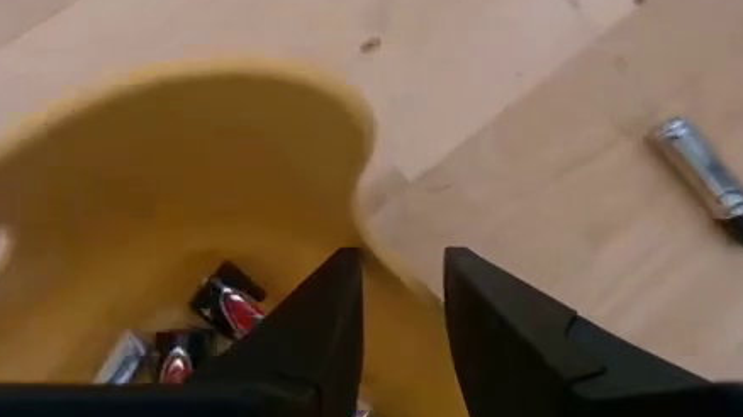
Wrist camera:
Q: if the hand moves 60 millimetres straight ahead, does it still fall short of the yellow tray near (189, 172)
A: nope
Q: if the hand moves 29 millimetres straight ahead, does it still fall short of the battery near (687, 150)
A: yep
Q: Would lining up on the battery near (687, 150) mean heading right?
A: yep
